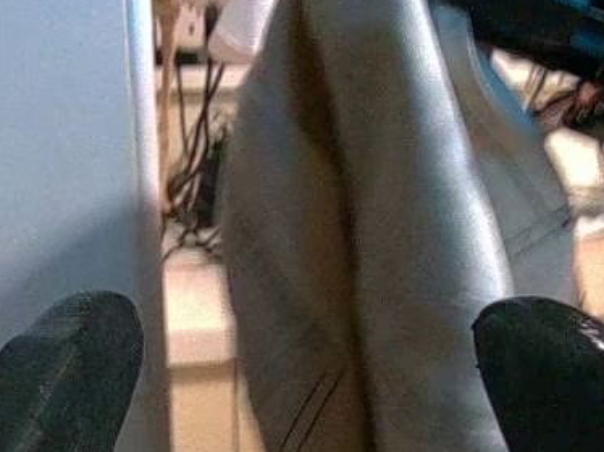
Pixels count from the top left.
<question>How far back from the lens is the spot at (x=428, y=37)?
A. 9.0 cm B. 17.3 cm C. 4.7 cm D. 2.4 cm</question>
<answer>B. 17.3 cm</answer>
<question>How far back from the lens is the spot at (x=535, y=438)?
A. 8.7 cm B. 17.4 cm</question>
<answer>A. 8.7 cm</answer>
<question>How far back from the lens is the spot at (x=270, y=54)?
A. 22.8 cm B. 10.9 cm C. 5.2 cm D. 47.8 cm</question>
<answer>A. 22.8 cm</answer>
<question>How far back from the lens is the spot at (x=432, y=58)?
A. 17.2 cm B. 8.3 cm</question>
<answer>A. 17.2 cm</answer>
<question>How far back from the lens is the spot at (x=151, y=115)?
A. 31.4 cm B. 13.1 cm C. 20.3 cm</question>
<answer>A. 31.4 cm</answer>
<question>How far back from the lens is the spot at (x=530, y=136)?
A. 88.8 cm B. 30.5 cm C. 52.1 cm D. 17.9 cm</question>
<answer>D. 17.9 cm</answer>
